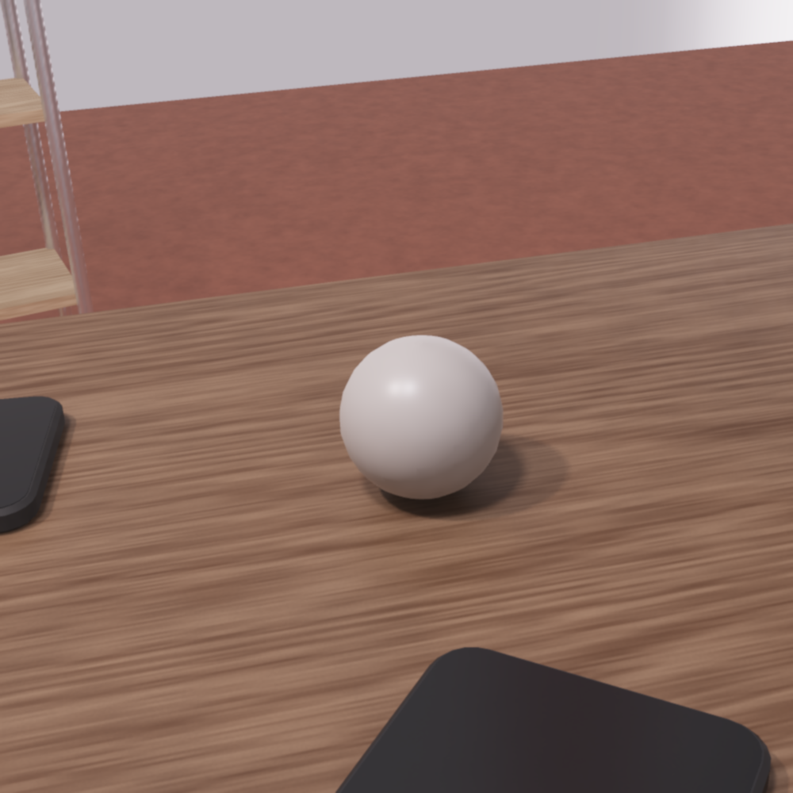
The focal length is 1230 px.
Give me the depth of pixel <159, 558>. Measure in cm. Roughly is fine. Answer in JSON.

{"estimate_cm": 34}

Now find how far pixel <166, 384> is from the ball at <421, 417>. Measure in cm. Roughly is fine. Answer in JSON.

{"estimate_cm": 14}

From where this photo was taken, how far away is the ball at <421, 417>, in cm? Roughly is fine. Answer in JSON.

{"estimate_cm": 33}

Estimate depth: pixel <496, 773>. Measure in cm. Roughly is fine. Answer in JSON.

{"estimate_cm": 25}

